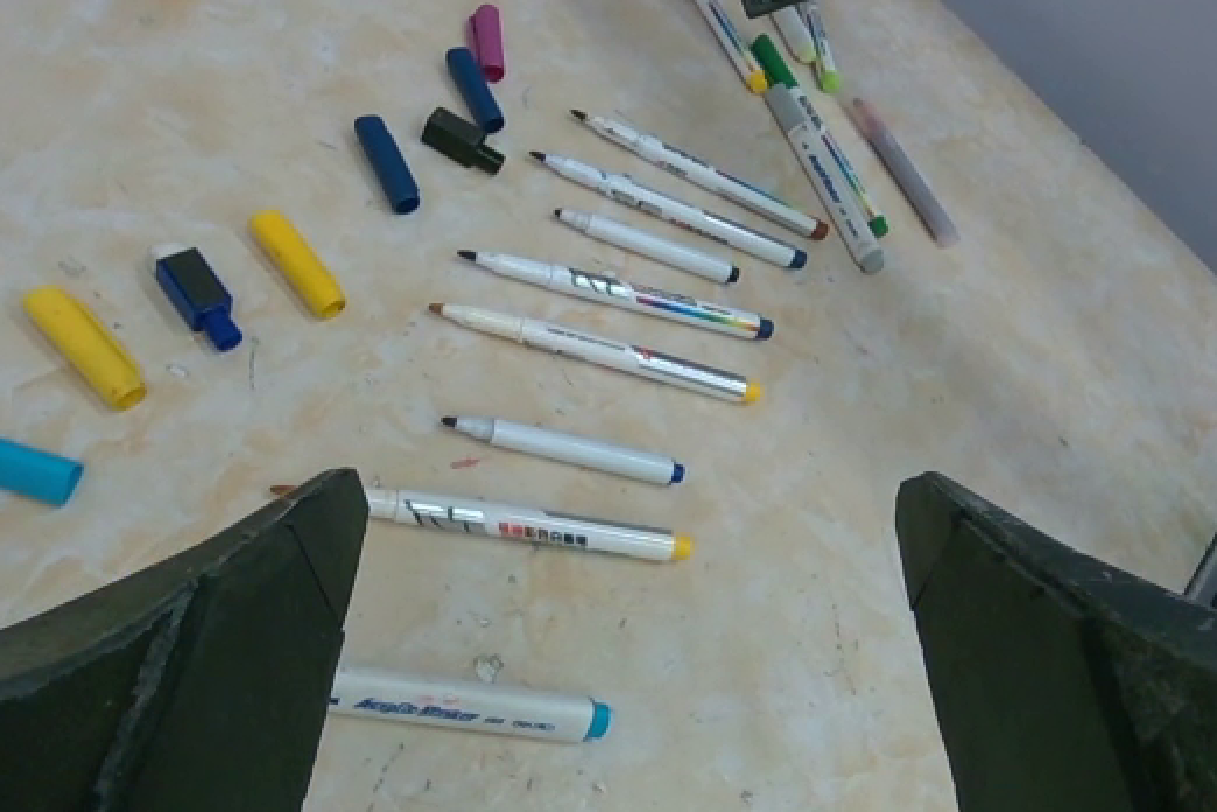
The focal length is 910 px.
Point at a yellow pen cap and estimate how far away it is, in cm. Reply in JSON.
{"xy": [59, 313], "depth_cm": 25.9}
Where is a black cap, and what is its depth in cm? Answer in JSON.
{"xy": [446, 134], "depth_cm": 36.5}
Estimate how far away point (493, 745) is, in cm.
25.6
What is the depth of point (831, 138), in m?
0.487
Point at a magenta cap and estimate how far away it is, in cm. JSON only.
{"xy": [483, 22], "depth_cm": 41.7}
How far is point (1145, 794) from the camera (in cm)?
7.7
